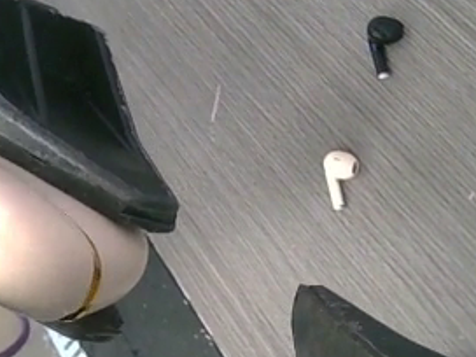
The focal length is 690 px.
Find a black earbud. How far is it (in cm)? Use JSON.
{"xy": [384, 30], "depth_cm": 35.5}
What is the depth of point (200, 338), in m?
0.441
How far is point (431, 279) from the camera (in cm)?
34.4
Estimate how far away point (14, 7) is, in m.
0.185
